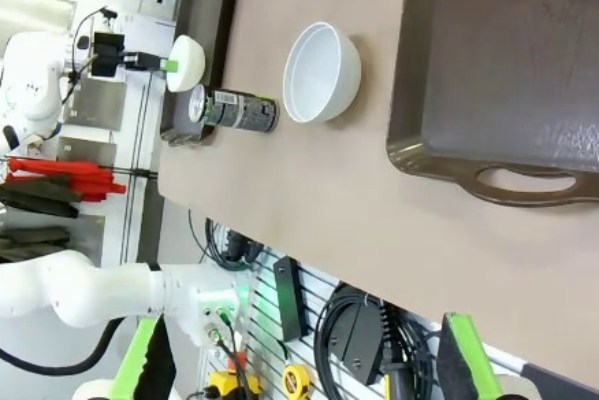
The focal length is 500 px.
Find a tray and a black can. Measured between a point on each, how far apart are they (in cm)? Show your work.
Tray: at (557, 51), depth ≈ 32.3 cm
Black can: at (226, 108), depth ≈ 64.3 cm
Difference in the image plane ≈ 28.4 cm
Depth difference = 64.3 - 32.3 = 32.0 cm
Total distance = sqrt(difference in the image plane^2 + depth difference^2) = sqrt(28.4^2 + 32.0^2) = 42.8 cm
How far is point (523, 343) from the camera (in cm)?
32.9
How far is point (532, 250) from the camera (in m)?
0.334
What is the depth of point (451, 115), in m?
0.414
